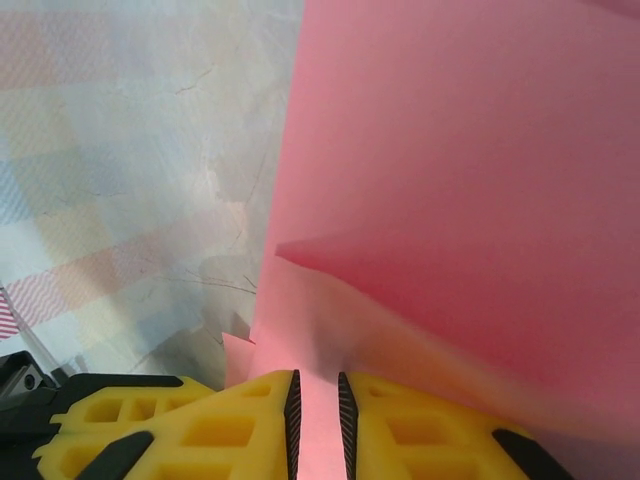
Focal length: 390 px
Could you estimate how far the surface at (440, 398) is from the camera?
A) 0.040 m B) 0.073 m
B
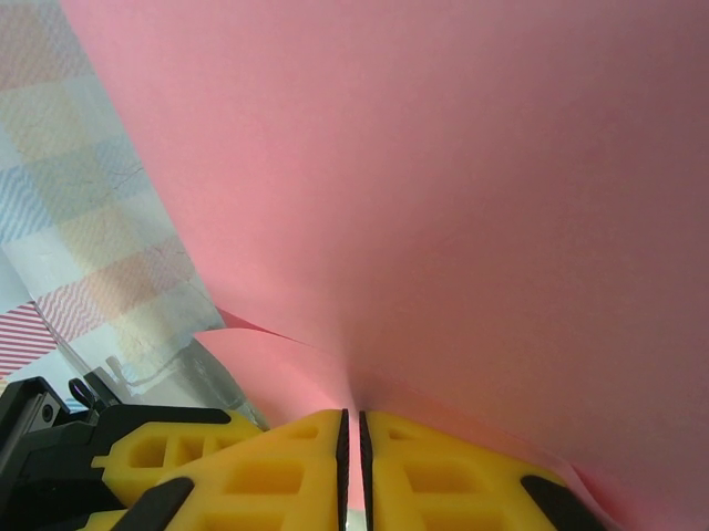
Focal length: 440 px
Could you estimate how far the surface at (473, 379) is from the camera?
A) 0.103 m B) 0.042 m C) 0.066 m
C
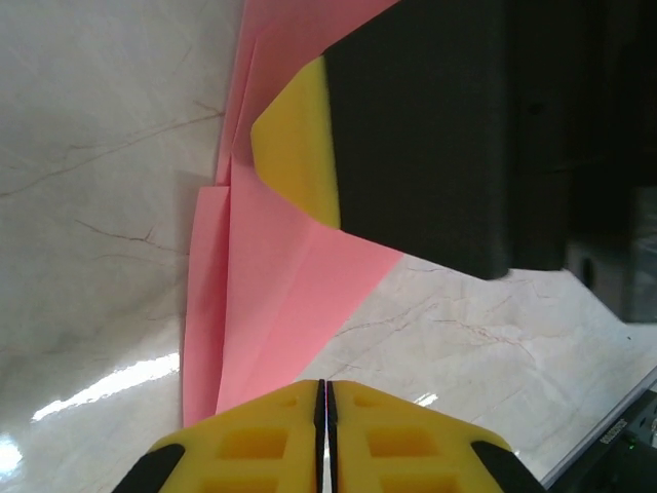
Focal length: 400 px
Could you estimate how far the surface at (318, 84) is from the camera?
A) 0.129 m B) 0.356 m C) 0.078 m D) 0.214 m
C
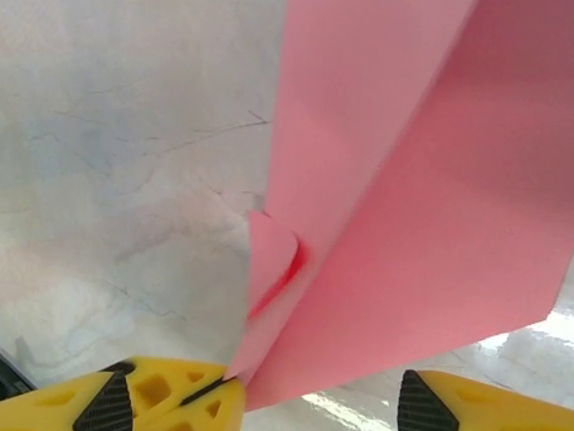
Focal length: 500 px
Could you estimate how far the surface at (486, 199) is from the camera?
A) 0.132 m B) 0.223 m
A
